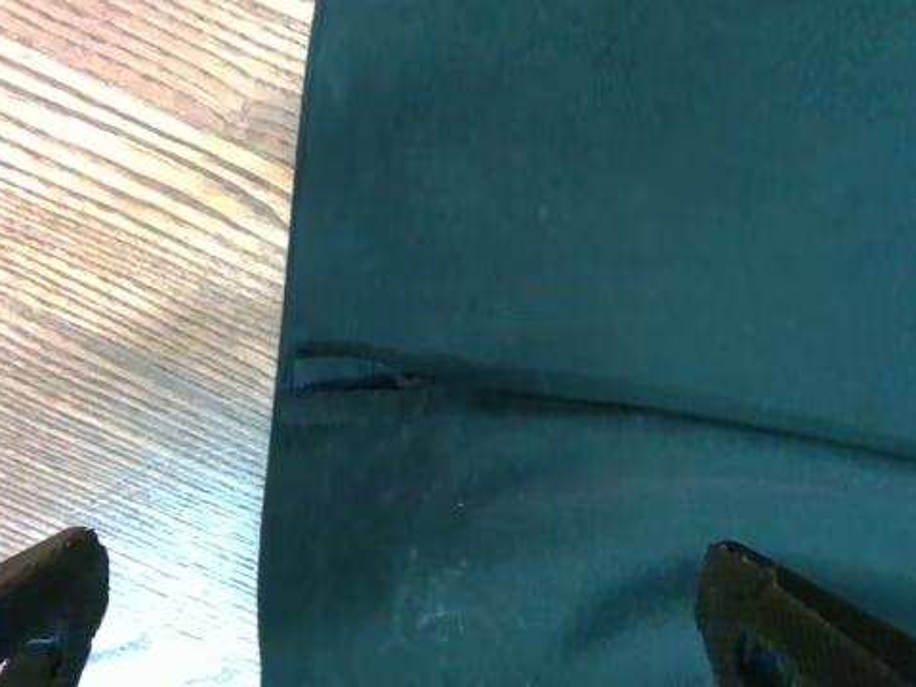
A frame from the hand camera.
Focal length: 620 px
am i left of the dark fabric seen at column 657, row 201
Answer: yes
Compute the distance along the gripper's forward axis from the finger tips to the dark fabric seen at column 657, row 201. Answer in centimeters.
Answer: approximately 11.8 cm
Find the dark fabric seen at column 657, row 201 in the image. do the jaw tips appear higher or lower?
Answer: lower
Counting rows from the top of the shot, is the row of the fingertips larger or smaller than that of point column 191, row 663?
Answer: smaller
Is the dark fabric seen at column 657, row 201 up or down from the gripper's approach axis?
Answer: up
